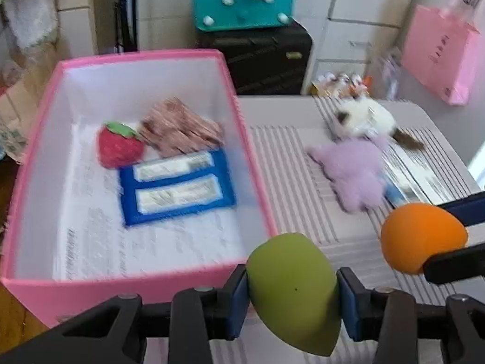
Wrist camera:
1. I'm trying to figure out if the blue pack at [177, 195] or the green egg-shaped sponge at [294, 290] is closer to the camera. Which?
green egg-shaped sponge
2. Width across the pink patterned cloth at [179, 130], please. (Unit: cm) A rough figure will do.
6
3. Which is at a greater distance from the camera, the tissue pack at [414, 178] or the strawberry plush at [119, 144]?
tissue pack
4. Compare the pink patterned cloth at [179, 130] with the pink box at [140, 286]: which one is closer to the camera?
pink box
